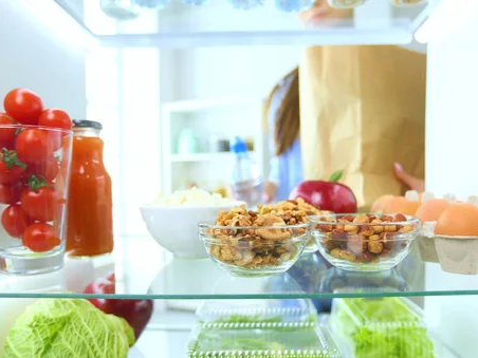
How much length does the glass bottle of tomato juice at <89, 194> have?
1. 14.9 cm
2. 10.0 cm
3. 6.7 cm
1
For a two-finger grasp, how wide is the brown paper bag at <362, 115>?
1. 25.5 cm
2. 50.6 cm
1
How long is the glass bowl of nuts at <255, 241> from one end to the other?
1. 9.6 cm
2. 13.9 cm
1
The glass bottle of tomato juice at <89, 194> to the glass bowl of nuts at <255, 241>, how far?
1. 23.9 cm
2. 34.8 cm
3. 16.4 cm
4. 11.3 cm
1
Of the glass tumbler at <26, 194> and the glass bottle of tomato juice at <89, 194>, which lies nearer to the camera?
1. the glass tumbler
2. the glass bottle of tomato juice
1
